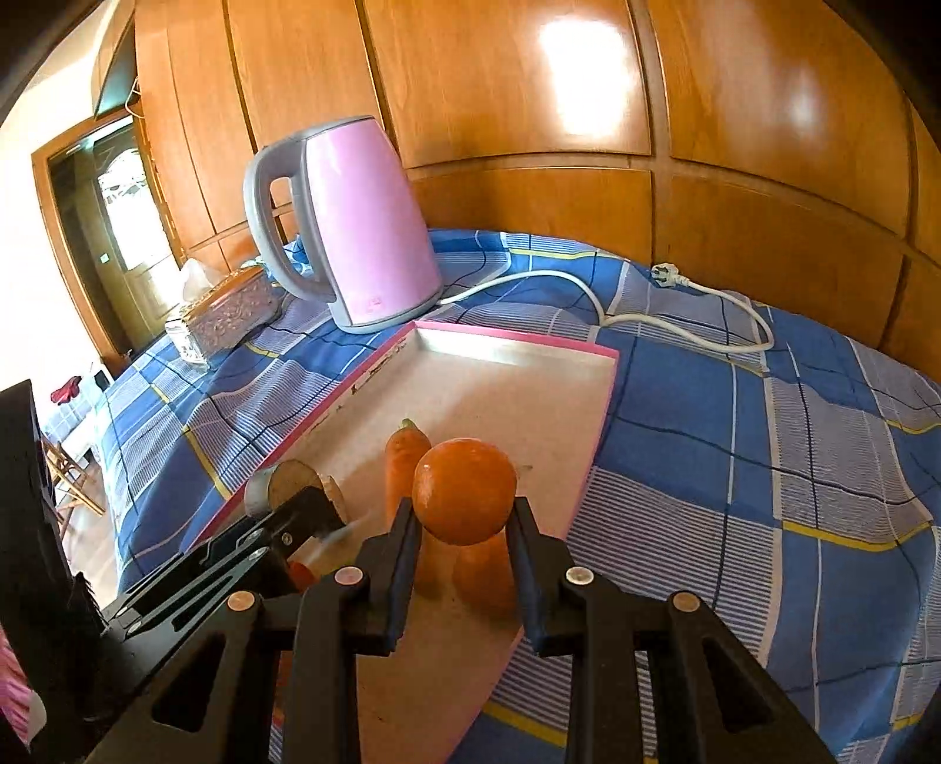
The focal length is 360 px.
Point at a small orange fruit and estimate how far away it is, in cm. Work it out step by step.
Position in the image: (465, 481)
Opposite edges: (456, 544), (470, 438)
Apparent size = sqrt((470 - 456)^2 + (544 - 438)^2) = 107 px
Real size ≈ 3.3 cm
Distance from the camera = focal length * real size / apparent size = 360 * 3.3 / 107 = 11.1 cm
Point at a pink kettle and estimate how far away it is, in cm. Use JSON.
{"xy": [364, 234], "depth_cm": 32.2}
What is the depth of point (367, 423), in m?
0.270
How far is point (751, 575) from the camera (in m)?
0.136
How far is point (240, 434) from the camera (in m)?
0.284
